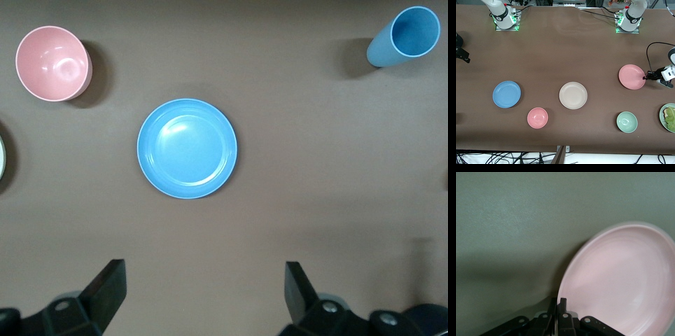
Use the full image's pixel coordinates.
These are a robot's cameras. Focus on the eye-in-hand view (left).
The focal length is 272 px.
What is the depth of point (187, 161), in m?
0.553
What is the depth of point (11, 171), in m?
0.572
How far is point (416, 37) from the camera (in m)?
0.480
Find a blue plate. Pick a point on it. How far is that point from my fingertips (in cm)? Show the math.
Where the fingertips would meet: at (208, 267), depth ≈ 16.4 cm
Blue plate: at (186, 147), depth ≈ 55.1 cm
Ahead = object depth - fingertip depth = 55.1 - 16.4 = 38.7 cm
Right of the fingertips ≈ -6.7 cm
Down from the fingertips ≈ -10.4 cm
Distance = √(ahead² + right² + down²) = √(38.7² + (-6.7)² + (-10.4)²) = 40.6 cm
